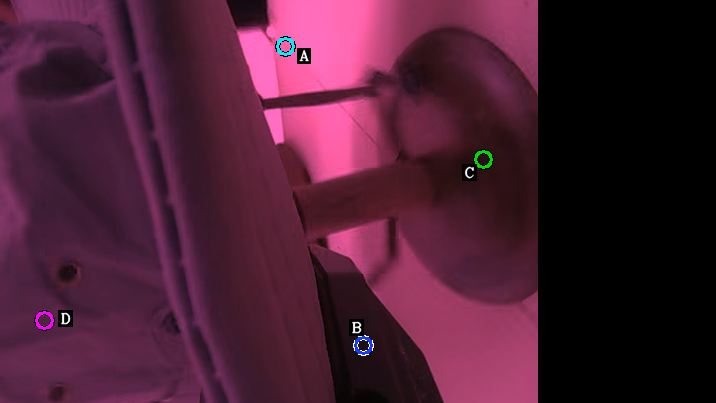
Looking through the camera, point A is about 17.4 inches away.
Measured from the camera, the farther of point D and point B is point D.
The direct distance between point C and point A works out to 11.6 inches.
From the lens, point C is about 7.5 inches away.
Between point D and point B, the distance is 3.1 inches.
